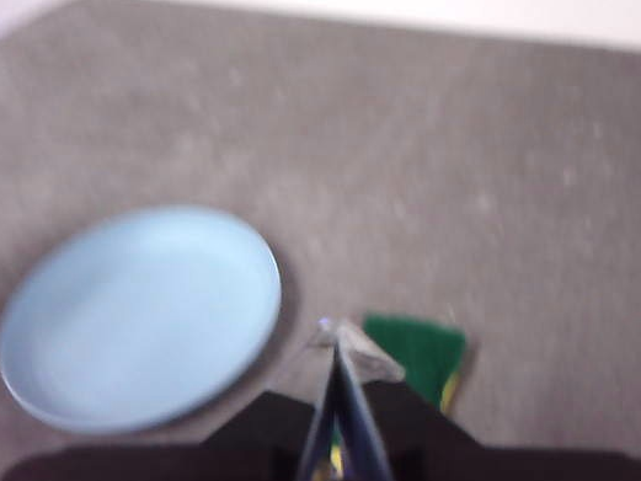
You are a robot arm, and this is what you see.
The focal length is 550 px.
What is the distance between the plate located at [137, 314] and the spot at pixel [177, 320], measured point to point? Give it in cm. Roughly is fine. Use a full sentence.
The actual distance between the plate located at [137, 314] and the spot at pixel [177, 320] is close to 3 cm.
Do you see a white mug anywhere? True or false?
False.
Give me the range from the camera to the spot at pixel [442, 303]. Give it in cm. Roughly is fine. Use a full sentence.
The spot at pixel [442, 303] lies at roughly 42 cm from the camera.
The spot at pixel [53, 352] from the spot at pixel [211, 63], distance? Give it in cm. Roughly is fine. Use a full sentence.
A straight line from the spot at pixel [53, 352] to the spot at pixel [211, 63] would be 44 cm long.
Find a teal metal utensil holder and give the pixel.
The camera can't see the teal metal utensil holder from here.
